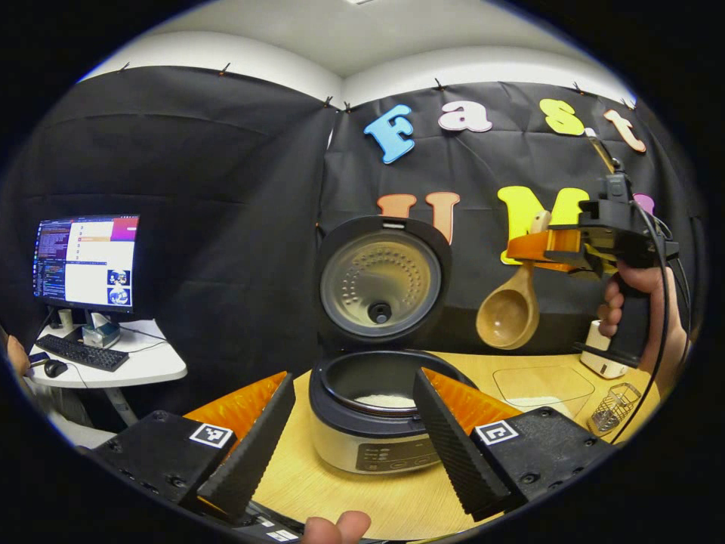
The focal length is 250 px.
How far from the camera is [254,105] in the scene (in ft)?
2.295

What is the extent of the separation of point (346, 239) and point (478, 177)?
2.118 feet

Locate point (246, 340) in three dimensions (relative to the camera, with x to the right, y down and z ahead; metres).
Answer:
(-0.440, 0.296, 0.803)

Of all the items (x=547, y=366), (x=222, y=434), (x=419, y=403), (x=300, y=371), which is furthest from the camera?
(x=300, y=371)

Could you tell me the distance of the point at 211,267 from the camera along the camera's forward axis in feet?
2.342

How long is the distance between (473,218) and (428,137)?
42.9 cm

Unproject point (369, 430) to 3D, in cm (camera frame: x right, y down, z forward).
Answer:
(0.8, 16.2, 17.2)

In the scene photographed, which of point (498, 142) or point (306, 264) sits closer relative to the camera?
point (498, 142)

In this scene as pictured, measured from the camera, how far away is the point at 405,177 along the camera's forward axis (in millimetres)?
847

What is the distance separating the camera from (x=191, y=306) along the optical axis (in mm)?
667

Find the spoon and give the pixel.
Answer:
(508,311)

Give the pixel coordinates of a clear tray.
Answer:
(544, 381)

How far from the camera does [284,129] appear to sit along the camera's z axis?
0.838 m

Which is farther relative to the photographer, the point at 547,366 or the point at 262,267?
the point at 262,267

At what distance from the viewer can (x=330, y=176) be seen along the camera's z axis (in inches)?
39.09

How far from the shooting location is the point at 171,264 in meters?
0.612

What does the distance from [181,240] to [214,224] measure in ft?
0.450

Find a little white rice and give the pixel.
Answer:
(385,400)

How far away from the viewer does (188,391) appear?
61.6cm

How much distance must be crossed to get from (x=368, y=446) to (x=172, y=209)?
863mm

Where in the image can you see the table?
(396,502)

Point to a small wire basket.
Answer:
(614, 406)

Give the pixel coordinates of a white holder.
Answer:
[608,369]
